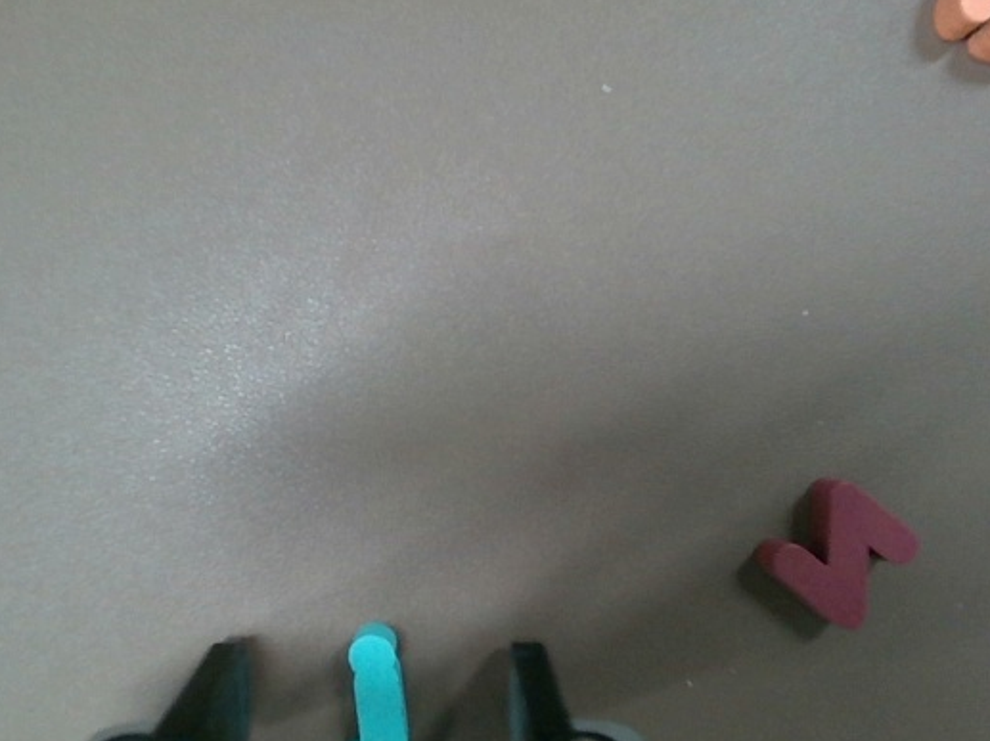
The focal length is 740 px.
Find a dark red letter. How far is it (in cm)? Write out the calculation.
Pixel: (841, 552)
Endpoints: (798, 599), (877, 502)
Span in pixels = sqrt((877 - 798)^2 + (599 - 502)^2) = 125 px
Real span ≈ 2.6 cm
Depth = focal length * real span / span in pixels = 740 * 2.6 / 125 = 15.4 cm
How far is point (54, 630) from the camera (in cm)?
15.7
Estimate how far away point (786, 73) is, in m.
0.155
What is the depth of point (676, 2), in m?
0.155
